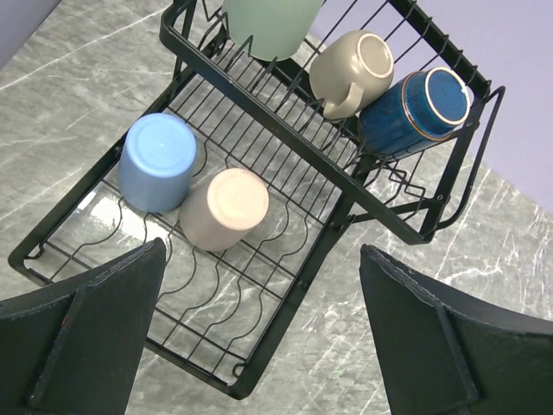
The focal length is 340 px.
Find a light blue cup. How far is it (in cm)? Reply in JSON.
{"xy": [157, 162], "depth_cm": 29.7}
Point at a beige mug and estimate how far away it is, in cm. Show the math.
Pixel: (350, 69)
Edge pixels: (317, 98), (387, 46)
Span in the image = √((387 - 317)² + (98 - 46)²) = 87 px
Actual span ≈ 7.2 cm
Distance from the camera = focal length × actual span / span in the image = 340 × 7.2 / 87 = 28.1 cm
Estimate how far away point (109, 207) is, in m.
0.42
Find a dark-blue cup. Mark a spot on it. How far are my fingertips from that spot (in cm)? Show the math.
Where the fingertips would meet: at (261, 250), depth ≈ 14.9 cm
Dark-blue cup: at (415, 108), depth ≈ 27.3 cm
Forward = object depth - fingertip depth = 27.3 - 14.9 = 12.4 cm
Right of the fingertips ≈ 11.9 cm
Down from the fingertips ≈ -10.0 cm
Total distance = √(forward² + right² + down²) = √(12.4² + 11.9² + (-10.0)²) = 19.9 cm
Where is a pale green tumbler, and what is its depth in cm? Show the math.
Pixel: (272, 26)
Edge pixels: (227, 31), (308, 31)
Span in the image = 308 - 227 = 81 px
Actual span ≈ 6.7 cm
Distance from the camera = focal length × actual span / span in the image = 340 × 6.7 / 81 = 28.1 cm
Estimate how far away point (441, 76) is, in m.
0.27
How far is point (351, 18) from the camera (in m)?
0.53
